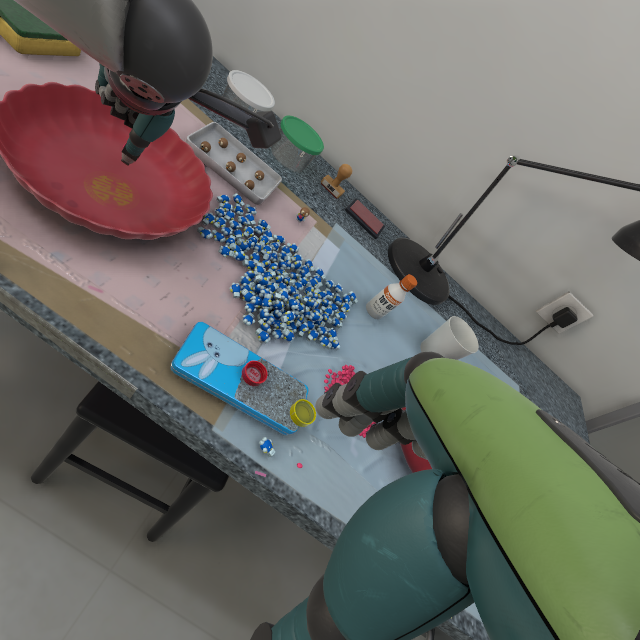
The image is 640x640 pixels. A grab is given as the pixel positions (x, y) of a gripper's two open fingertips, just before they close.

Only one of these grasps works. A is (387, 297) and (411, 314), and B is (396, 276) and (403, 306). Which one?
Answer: B

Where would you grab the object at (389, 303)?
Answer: [[389, 280], [407, 302]]

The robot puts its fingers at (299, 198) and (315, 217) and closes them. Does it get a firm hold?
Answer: No

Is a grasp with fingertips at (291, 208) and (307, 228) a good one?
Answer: Yes

